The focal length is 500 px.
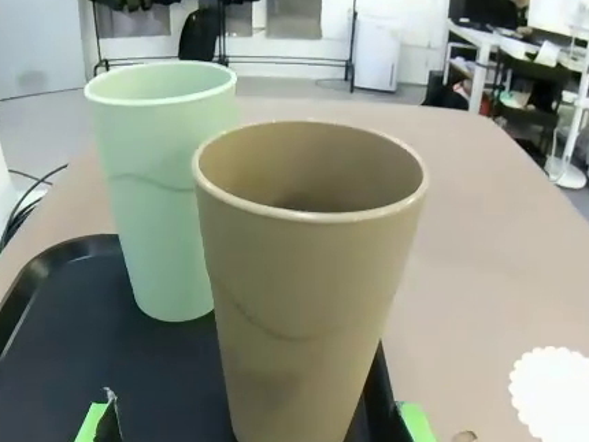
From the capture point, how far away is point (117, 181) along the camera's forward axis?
0.265m

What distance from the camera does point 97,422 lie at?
0.379ft

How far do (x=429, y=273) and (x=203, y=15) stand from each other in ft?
11.568

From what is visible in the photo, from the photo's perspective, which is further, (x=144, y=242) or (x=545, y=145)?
(x=545, y=145)

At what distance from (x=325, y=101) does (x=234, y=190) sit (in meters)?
0.580

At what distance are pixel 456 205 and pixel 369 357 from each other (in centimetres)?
33.0

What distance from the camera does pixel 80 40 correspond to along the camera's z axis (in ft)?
11.271

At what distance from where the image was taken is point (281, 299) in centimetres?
16.1

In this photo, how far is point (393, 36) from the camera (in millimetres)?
3646

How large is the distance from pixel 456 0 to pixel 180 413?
4.258m

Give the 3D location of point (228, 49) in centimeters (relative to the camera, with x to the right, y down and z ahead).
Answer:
(-50.3, -137.7, 379.4)

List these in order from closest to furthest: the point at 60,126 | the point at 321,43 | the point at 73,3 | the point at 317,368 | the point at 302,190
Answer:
the point at 317,368
the point at 302,190
the point at 60,126
the point at 73,3
the point at 321,43

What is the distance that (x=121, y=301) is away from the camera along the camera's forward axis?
13.39 inches

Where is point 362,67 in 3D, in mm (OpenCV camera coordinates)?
(546, -1212, 3784)

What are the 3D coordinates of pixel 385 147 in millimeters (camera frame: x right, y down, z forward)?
(37, -31, 201)

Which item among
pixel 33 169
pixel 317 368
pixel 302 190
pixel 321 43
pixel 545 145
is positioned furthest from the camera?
pixel 321 43

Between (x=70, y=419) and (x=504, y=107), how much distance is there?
270.2cm

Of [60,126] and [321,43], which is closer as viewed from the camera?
[60,126]

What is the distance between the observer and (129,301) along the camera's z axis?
341 millimetres

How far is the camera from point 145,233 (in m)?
0.281

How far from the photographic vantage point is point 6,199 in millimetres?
602

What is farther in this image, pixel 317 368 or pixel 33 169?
pixel 33 169

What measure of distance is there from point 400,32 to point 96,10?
2.403 m
